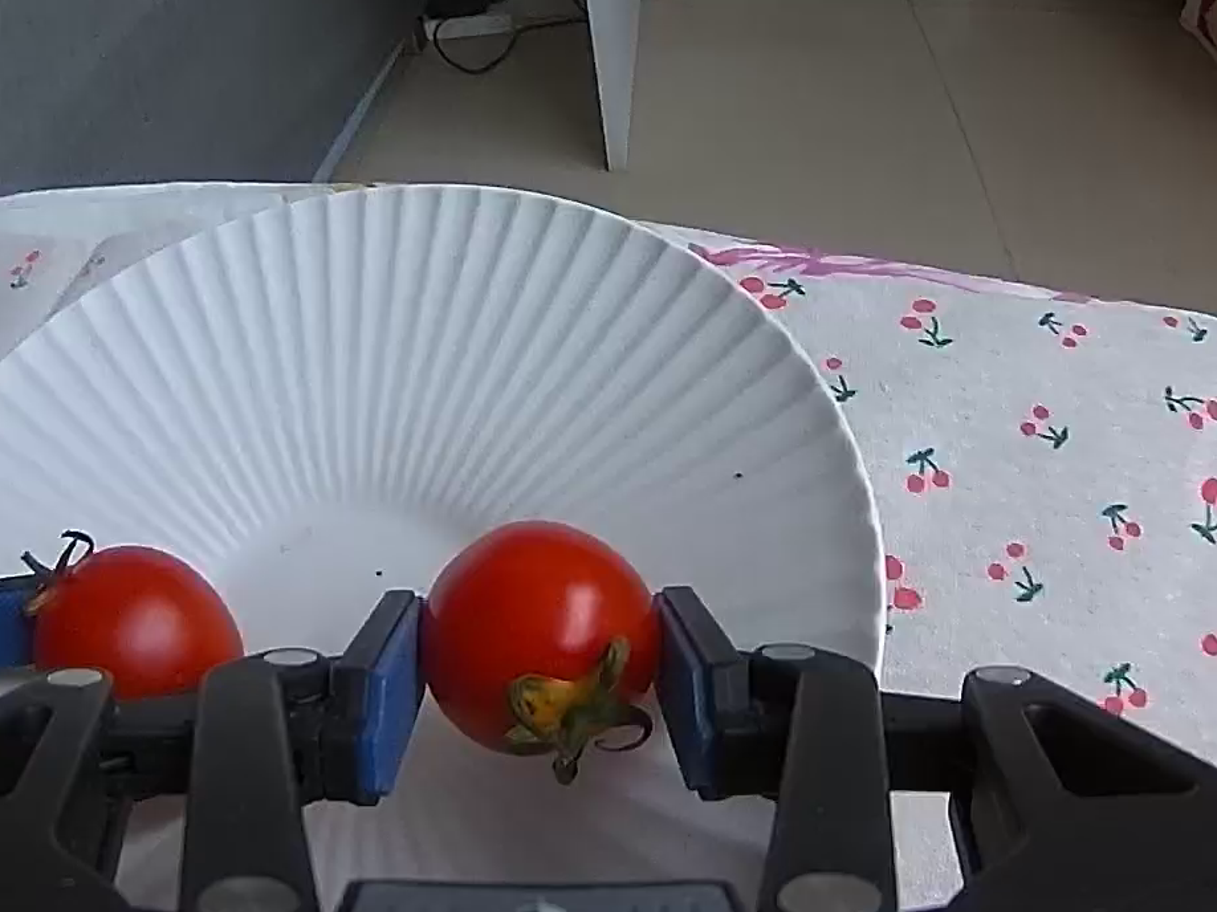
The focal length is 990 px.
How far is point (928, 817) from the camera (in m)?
0.160
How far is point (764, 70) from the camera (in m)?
0.978
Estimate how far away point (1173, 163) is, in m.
0.791
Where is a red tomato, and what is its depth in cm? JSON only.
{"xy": [541, 635], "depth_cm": 13.0}
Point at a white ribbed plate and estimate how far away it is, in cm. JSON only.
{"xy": [313, 397], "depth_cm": 23.2}
